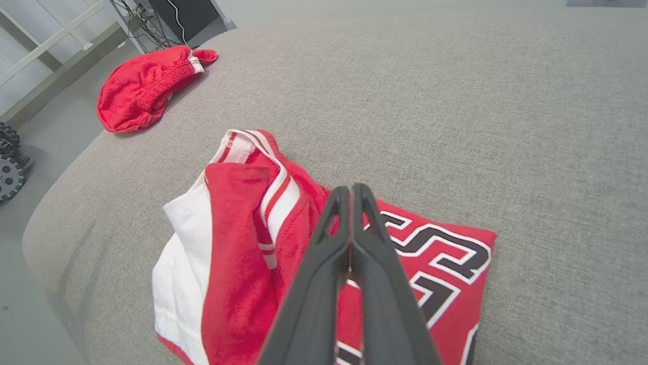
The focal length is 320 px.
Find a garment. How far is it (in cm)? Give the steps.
Pixel: (143, 82)
Edge pixels: (104, 128), (183, 45)
Size in pixels = sqrt((183 - 104)**2 + (128 - 45)**2) = 115 px
True size ~ 15.9 cm
Depth = focal length * true size / size in pixels = 320 * 15.9 / 115 = 44.2 cm
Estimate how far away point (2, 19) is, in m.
1.662
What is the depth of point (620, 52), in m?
0.248
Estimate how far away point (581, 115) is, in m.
0.215
